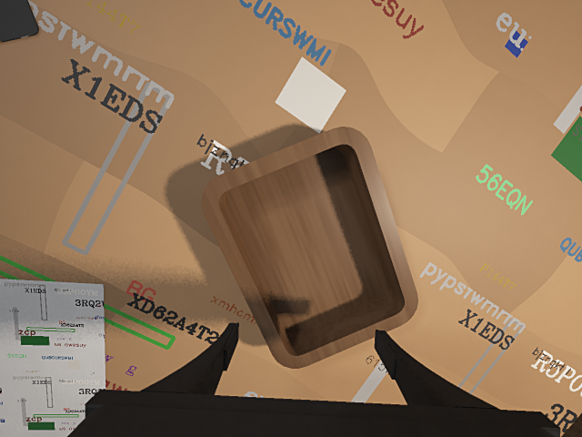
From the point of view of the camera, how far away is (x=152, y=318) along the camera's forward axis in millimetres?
148

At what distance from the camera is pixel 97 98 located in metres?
0.12

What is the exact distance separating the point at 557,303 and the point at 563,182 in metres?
0.09

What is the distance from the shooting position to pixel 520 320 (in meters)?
0.17

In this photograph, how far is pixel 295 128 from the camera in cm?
13.6

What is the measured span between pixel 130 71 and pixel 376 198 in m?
0.14

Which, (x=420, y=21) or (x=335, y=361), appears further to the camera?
(x=335, y=361)

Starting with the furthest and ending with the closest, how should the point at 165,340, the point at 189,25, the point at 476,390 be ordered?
the point at 476,390, the point at 165,340, the point at 189,25

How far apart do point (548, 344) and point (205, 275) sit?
9.74 inches

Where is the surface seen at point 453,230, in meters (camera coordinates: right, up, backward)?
(0.102, -0.008, -0.157)

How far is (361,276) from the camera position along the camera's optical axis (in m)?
0.15

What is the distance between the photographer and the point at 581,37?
0.14m

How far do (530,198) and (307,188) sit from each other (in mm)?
144

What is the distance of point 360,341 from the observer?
138 mm

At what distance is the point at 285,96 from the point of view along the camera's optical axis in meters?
0.13

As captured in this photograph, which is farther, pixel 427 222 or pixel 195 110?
pixel 427 222

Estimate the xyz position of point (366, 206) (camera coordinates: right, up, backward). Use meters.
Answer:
(0.041, 0.007, -0.136)

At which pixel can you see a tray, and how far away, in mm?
(313, 246), 146 mm
